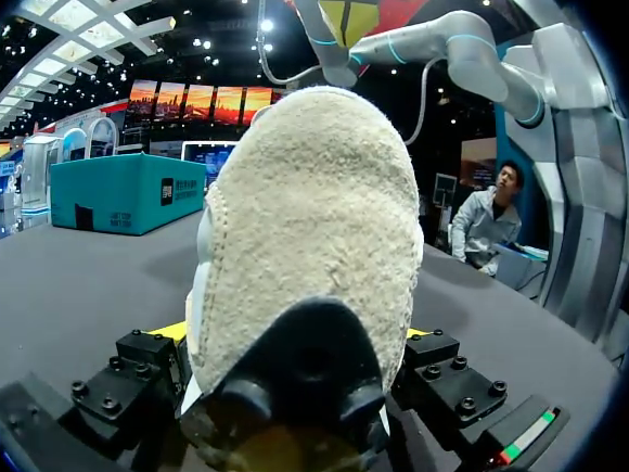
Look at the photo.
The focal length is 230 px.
Estimate, in the real 3D scene, the distance from pixel column 269, row 94 to pixel column 152, row 316. (in m)
5.63

Find the real distance, not the image one, between pixel column 437, row 323 and pixel column 168, row 151. (in m)
5.68

hey which is further back, pixel column 437, row 323 or pixel column 152, row 316
pixel column 437, row 323

Using depth, how far is pixel column 141, row 99 from pixel column 155, row 394, in m?
6.39

What's the depth to pixel column 168, row 151, in m?
4.23

camera to pixel column 141, row 99 distance pls
(in m)
3.61

What's the distance from my viewpoint to pixel column 190, row 128, in m?
4.27

